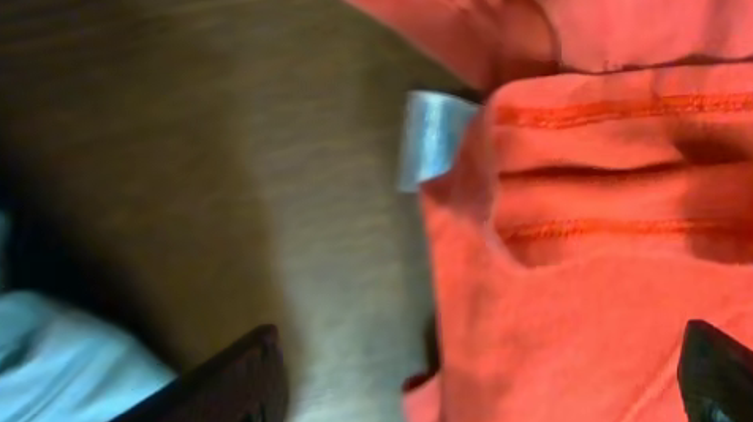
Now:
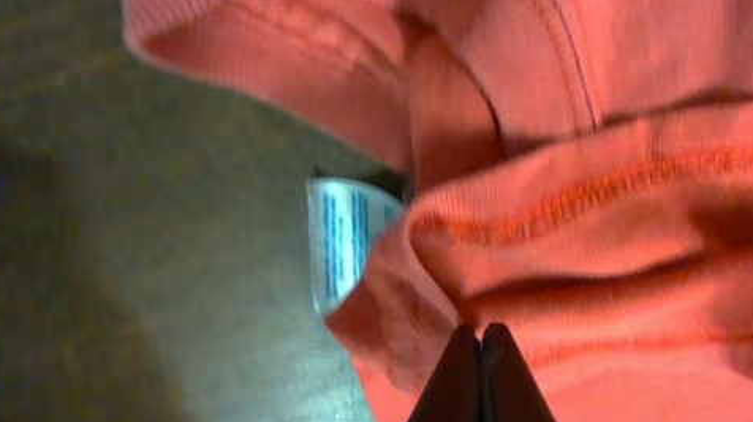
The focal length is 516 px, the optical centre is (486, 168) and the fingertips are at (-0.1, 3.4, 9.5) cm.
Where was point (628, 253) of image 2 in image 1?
[629, 156]
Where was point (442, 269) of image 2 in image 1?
[508, 149]
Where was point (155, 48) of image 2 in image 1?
out of view
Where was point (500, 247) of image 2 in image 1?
[548, 137]
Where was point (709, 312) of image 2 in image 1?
[679, 205]
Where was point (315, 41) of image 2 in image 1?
out of view
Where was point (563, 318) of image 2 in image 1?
[581, 194]
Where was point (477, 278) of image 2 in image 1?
[529, 160]
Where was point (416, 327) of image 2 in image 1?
[481, 194]
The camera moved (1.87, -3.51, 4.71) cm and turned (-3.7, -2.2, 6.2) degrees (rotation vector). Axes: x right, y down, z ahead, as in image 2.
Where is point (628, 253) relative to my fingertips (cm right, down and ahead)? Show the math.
Same point in image 1: (629, 156)
Lens distortion: small
Without the rotation = (629, 156) rotated by (3.7, 2.2, -6.2) degrees = (647, 106)
Parallax in y = 106 − 253 = -147 px
Pixels from centre = 106 − 168 = -62 px
Depth = (focal length × move down − pixels from centre × move ahead) / parallax = (516 × (-3.51) − (-62) × 4.71) / (-147) = (-1811.16 − (-292.02)) / (-147) = -1519.14 / (-147) = 10.3 cm
Right of the camera = (x − centre x) × depth / focal length = (628 − 486) × 10.3 / 516 = 2.8 cm
Down from the camera = (y − centre y) × depth / focal length = (253 − 168) × 10.3 / 516 = 1.7 cm
Offset = (right, down, depth) − fingertips = (2.8, 1.7, 10.3) − (-0.1, 3.4, 9.5) = (2.9, -1.7, 0.8) cm
Between the fingers? maybe
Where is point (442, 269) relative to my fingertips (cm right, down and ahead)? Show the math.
Same point in image 1: (508, 149)
Lens distortion: small
Without the rotation = (508, 149) rotated by (3.7, 2.2, -6.2) degrees = (524, 112)
Parallax in y = 112 − 269 = -157 px
Pixels from centre = 112 − 168 = -56 px
Depth = (focal length × move down − pixels from centre × move ahead) / parallax = (516 × (-3.51) − (-56) × 4.71) / (-157) = (-1811.16 − (-263.76)) / (-157) = -1547.4 / (-157) = 9.9 cm
Right of the camera = (x − centre x) × depth / focal length = (442 − 486) × 9.9 / 516 = -0.8 cm
Down from the camera = (y − centre y) × depth / focal length = (269 − 168) × 9.9 / 516 = 1.9 cm
Offset = (right, down, depth) − fingertips = (-0.8, 1.9, 9.9) − (-0.1, 3.4, 9.5) = (-0.7, -1.5, 0.4) cm
Between the fingers? maybe
